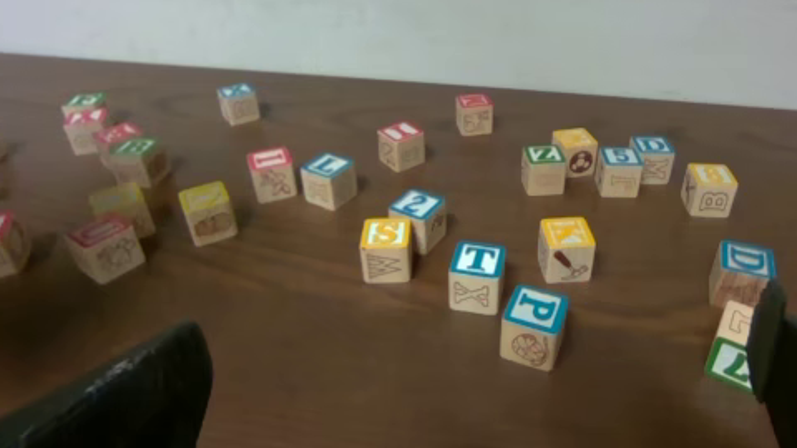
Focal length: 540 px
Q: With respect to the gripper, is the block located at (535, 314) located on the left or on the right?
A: right
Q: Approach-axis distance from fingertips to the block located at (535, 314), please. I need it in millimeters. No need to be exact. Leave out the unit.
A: 154
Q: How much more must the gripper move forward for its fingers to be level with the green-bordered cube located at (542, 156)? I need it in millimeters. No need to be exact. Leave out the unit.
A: 318
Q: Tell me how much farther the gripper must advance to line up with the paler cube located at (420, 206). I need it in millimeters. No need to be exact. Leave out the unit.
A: 250
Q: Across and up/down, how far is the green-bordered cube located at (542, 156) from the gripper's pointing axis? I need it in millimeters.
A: right: 49, down: 92
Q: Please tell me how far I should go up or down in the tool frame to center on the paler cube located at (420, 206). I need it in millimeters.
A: down: 100
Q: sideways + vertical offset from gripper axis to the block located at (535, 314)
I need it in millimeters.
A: right: 30, down: 112
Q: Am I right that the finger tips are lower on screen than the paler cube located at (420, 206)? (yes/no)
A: Yes
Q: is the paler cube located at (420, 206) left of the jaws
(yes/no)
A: Yes
